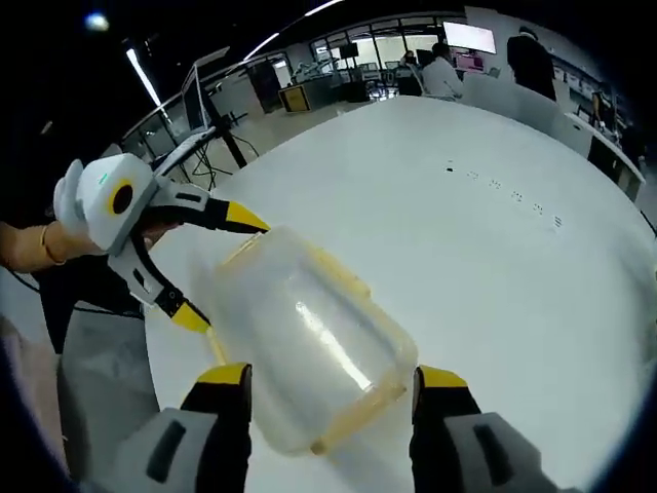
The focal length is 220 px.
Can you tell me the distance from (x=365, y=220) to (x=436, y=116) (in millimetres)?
532

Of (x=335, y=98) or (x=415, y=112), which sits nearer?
(x=415, y=112)

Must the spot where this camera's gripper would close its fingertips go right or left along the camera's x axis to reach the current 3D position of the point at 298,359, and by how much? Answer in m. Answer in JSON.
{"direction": "left", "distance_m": 0.041}

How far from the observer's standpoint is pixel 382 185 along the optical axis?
0.320 meters

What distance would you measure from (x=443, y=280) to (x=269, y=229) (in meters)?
0.185

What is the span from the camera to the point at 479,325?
0.163 meters

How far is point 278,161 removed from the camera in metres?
0.495

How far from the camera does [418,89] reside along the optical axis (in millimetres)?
2565

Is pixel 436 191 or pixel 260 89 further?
pixel 260 89

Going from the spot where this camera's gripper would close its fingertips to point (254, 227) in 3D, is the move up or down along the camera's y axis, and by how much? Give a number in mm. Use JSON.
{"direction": "up", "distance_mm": 92}

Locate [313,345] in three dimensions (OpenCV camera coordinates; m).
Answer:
(-0.016, 0.074, 0.189)

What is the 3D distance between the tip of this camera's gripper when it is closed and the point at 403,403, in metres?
0.078

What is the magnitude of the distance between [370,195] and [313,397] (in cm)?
27.6

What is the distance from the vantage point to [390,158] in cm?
36.6

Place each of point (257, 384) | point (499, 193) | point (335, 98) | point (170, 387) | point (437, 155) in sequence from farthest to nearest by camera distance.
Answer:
point (335, 98) > point (437, 155) > point (499, 193) > point (170, 387) > point (257, 384)

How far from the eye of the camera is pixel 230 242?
13.27 inches

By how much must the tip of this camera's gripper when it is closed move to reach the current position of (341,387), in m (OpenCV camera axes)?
(-0.002, 0.048, 0.035)

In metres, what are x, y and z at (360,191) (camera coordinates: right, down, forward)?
(0.047, -0.116, 0.323)

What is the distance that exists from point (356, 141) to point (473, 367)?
50.0 centimetres

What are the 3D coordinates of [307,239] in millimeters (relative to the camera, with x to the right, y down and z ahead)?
(-31, -34, 288)

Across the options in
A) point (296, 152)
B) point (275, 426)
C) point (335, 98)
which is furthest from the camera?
point (335, 98)

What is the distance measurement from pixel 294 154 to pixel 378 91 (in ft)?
15.174

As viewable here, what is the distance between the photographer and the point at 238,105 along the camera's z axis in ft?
13.403

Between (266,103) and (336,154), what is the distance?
5.805 meters

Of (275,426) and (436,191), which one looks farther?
(436,191)

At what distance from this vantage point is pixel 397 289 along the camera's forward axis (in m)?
0.211

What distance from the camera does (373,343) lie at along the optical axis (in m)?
0.181
